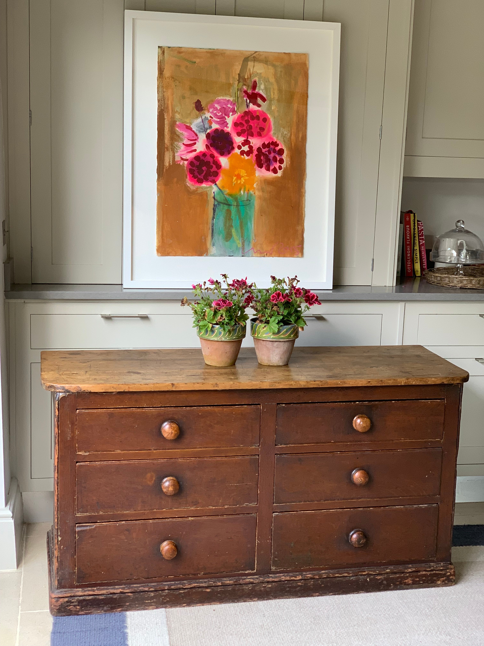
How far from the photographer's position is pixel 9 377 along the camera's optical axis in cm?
260

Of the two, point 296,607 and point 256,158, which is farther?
point 256,158

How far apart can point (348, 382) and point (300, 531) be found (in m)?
0.52

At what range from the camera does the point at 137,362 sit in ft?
7.21

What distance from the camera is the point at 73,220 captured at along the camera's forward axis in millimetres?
2736

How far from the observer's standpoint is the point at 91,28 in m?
2.62

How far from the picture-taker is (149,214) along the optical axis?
271 cm

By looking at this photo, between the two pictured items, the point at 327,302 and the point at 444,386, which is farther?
the point at 327,302

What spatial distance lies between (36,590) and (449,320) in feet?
6.39

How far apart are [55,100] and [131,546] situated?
5.71 feet

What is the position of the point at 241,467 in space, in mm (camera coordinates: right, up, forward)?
(-1, -458, 2092)

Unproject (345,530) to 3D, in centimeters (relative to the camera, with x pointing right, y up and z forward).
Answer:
(35, -69, 219)

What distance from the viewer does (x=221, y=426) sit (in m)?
2.06

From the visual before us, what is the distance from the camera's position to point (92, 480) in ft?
6.59

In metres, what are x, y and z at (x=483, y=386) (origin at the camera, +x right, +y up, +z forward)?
(1.07, -0.28, 2.93)

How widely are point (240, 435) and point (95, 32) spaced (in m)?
1.71

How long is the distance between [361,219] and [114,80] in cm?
120

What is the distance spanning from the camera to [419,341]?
284cm

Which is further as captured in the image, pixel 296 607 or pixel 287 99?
pixel 287 99

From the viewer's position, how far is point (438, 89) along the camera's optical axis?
3008 millimetres

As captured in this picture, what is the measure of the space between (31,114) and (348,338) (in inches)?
62.2
